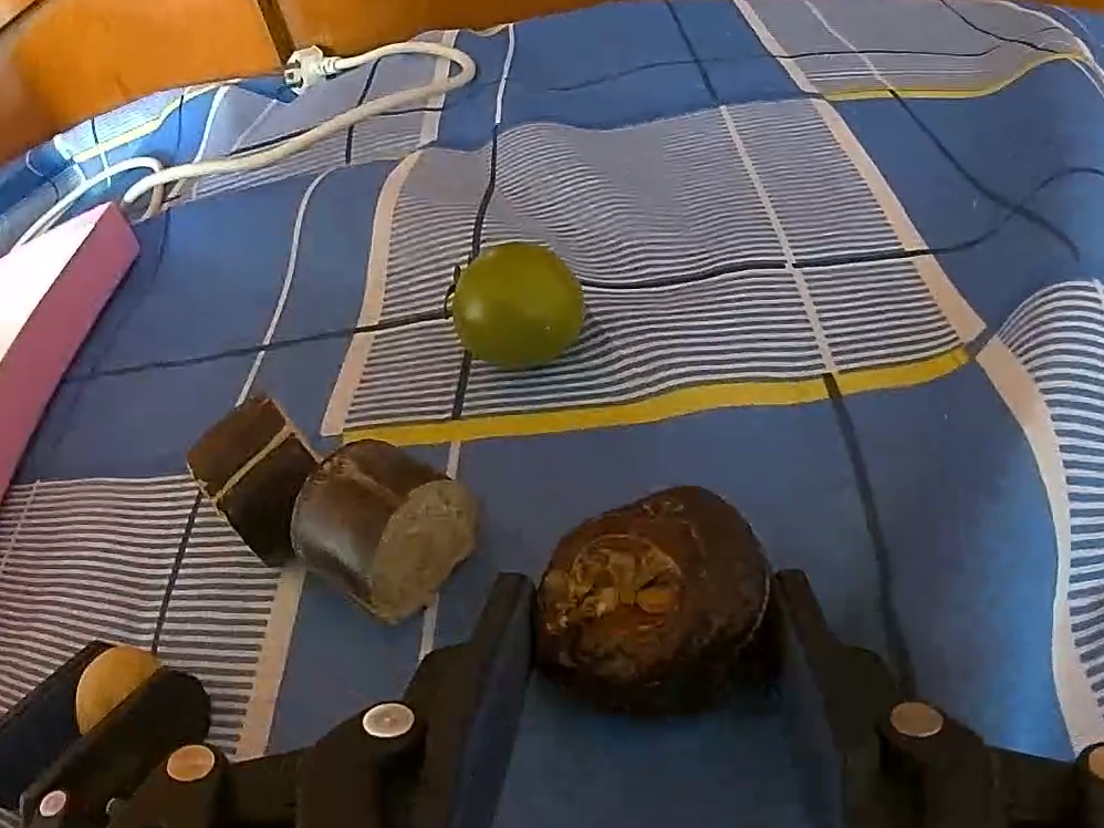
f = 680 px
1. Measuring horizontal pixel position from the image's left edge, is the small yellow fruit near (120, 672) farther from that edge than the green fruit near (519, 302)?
no
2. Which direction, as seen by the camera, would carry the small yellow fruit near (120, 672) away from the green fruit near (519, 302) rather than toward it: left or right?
left
